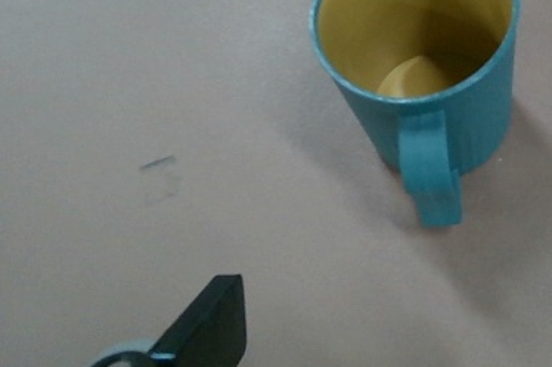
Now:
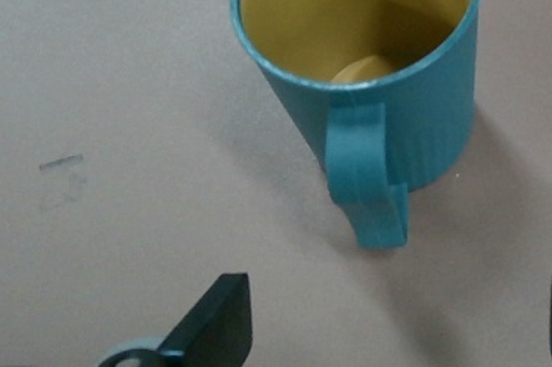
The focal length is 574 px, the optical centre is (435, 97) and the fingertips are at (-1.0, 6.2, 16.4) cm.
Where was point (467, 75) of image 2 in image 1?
[507, 78]
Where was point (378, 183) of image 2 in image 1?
[443, 177]
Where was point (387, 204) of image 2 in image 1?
[449, 193]
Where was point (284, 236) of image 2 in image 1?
[354, 219]
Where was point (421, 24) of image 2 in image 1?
[461, 29]
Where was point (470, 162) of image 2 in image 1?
[510, 148]
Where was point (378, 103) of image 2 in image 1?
[439, 111]
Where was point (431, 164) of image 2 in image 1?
[478, 152]
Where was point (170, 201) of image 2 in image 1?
[254, 193]
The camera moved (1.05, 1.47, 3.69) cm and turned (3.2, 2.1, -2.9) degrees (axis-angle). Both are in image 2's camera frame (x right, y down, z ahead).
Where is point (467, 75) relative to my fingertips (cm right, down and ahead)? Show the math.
Same point in image 1: (507, 78)
Lens distortion: small
Corrected for the turn = (507, 78) rotated by (-3.2, -2.1, 2.9) degrees = (486, 113)
Parallax in y = 113 - 75 = 38 px
Pixels from centre = 113 - 97 = 16 px
Depth = (focal length × move down - pixels from centre × move ahead) / parallax = (574 × 1.47 - 16 × 3.69) / 38 = (843.78 - 59.04) / 38 = 784.74 / 38 = 20.7 cm
Right of the camera = (x - centre x) × depth / focal length = (467 - 435) × 20.7 / 574 = 1.2 cm
Down from the camera = (y - centre y) × depth / focal length = (75 - 97) × 20.7 / 574 = -0.8 cm
Offset = (right, down, depth) - fingertips = (1.2, -0.8, 20.7) - (-1.0, 6.2, 16.4) = (2.2, -7.0, 4.3) cm
Between the fingers? no
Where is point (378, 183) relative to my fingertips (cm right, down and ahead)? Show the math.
Same point in image 1: (443, 177)
Lens distortion: small
Corrected for the turn = (443, 177) rotated by (-3.2, -2.1, 2.9) degrees = (417, 210)
Parallax in x = 417 - 378 = 39 px
Pixels from centre = 417 - 435 = -18 px
Depth = (focal length × move right - pixels from centre × move ahead) / parallax = (574 × 1.05 - (-18) × 3.69) / 39 = (602.7 - (-66.42)) / 39 = 669.12 / 39 = 17.2 cm
Right of the camera = (x - centre x) × depth / focal length = (378 - 435) × 17.2 / 574 = -1.7 cm
Down from the camera = (y - centre y) × depth / focal length = (183 - 97) × 17.2 / 574 = 2.6 cm
Offset = (right, down, depth) - fingertips = (-1.7, 2.6, 17.2) - (-1.0, 6.2, 16.4) = (-0.7, -3.6, 0.8) cm
Between the fingers? no
